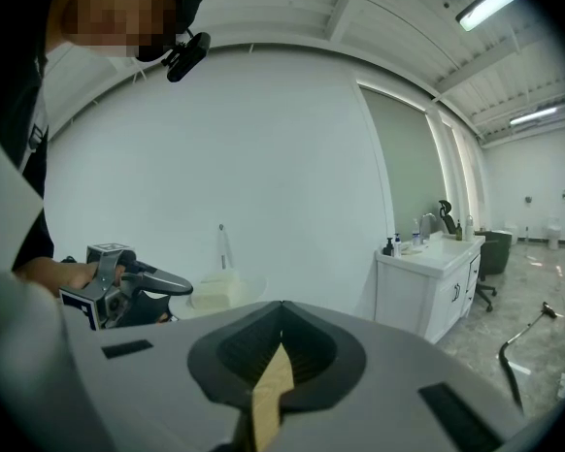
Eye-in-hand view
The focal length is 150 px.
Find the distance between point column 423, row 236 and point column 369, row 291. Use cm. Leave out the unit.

67.6

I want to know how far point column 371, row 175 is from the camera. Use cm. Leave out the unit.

93.6

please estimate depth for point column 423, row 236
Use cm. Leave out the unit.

93.1

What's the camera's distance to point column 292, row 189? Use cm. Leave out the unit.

85.7

